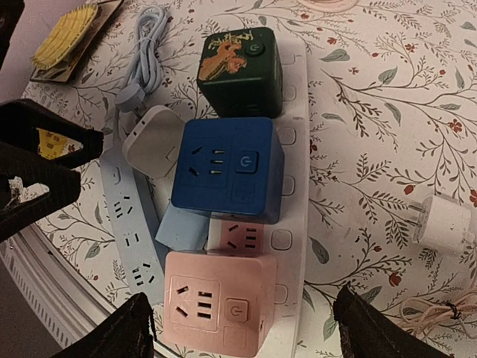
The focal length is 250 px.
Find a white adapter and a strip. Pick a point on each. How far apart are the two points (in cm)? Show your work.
White adapter: at (153, 139), depth ≈ 22.3 cm
Strip: at (292, 224), depth ≈ 18.6 cm
Difference across the image ≈ 13.8 cm
Depth difference = 22.3 - 18.6 = 3.7 cm
Straight-line distance = √(difference across the image² + depth difference²) = √(13.8² + 3.7²) = 14.3 cm
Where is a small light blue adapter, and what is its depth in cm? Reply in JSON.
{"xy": [182, 227], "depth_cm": 21.1}
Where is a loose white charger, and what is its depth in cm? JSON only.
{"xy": [444, 224], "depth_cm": 15.3}
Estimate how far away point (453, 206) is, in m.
0.15
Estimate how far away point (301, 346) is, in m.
0.18
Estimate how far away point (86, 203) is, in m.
0.28
